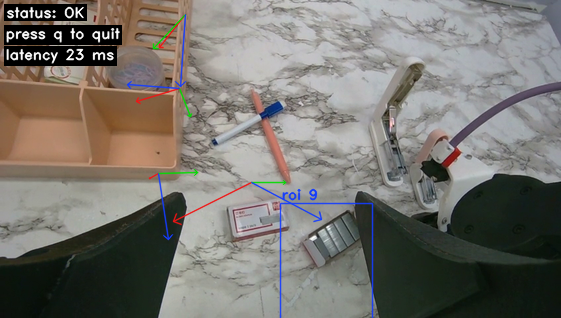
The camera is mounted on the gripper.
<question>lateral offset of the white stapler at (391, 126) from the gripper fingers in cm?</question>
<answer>right 16.2</answer>
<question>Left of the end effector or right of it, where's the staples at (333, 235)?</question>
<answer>right</answer>
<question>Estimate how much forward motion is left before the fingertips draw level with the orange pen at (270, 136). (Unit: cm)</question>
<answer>19.0</answer>
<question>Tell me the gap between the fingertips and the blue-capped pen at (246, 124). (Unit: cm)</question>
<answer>24.2</answer>
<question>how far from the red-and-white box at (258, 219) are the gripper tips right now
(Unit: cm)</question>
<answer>19.2</answer>
